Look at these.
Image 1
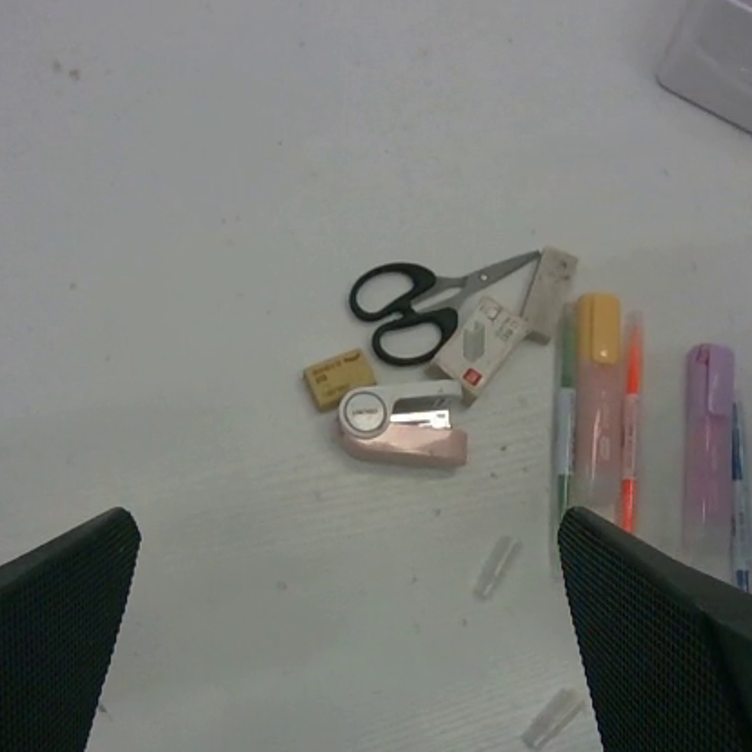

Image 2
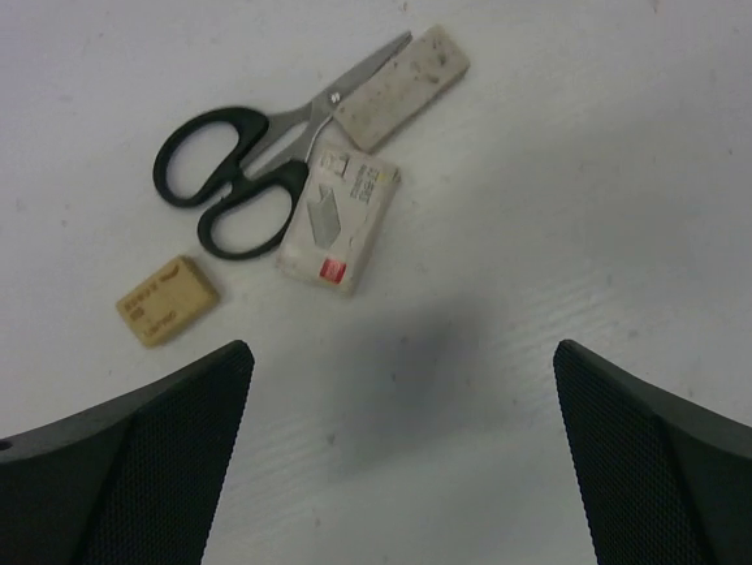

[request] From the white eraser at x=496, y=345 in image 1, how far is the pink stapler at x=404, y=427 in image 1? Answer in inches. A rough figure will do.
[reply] About 3in
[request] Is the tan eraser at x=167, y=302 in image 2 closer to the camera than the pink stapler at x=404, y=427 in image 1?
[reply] Yes
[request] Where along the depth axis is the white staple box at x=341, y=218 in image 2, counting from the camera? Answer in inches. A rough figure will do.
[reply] About 7in
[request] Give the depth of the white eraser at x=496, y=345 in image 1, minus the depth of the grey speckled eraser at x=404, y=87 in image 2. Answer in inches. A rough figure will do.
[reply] 7in
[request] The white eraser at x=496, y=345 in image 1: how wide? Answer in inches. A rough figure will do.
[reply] About 1in
